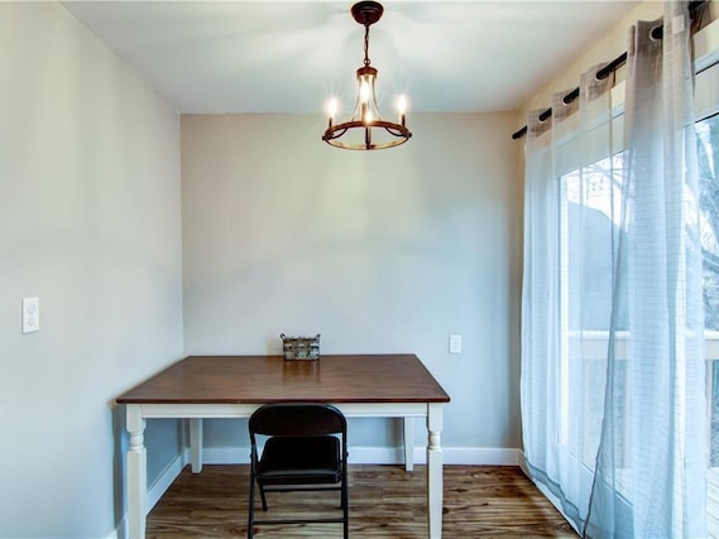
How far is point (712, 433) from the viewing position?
4.83 feet

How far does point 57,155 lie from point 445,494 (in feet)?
8.35

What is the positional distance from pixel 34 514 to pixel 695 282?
2.32 metres

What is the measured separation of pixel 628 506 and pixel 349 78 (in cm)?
227

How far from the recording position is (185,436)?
2.64m

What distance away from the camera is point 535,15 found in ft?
5.48

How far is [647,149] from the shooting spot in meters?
1.46

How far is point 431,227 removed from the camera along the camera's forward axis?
268 cm

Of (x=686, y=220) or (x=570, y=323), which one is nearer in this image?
(x=686, y=220)

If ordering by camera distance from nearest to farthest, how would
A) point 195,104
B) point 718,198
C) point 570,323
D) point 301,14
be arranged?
point 718,198 → point 301,14 → point 570,323 → point 195,104

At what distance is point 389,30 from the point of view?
1726mm

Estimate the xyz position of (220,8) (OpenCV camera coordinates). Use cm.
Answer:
(-55, -103, 157)

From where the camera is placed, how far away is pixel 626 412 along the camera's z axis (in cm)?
157

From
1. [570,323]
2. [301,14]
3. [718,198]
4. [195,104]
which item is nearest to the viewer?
[718,198]

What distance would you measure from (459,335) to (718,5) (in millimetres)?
1944

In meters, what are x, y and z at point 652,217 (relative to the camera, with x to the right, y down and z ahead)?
(1.01, -0.18, 1.44)

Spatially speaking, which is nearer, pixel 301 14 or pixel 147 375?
pixel 301 14

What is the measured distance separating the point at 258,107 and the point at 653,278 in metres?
2.26

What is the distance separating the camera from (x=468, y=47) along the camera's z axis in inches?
74.1

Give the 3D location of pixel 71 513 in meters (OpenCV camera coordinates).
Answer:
(-1.13, 0.96, 1.54)

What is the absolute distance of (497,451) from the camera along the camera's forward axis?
2.72m

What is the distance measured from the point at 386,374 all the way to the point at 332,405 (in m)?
0.47

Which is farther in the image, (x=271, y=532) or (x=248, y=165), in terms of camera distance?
(x=248, y=165)
